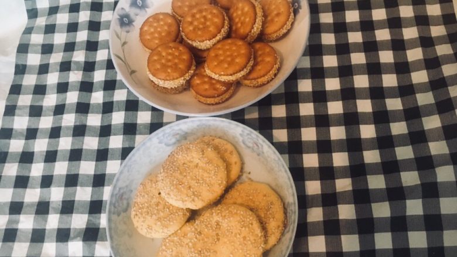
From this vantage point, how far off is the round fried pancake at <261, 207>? 54.5cm.
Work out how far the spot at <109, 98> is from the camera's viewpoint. 64.9cm.
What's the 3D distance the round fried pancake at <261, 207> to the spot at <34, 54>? 37.0cm.
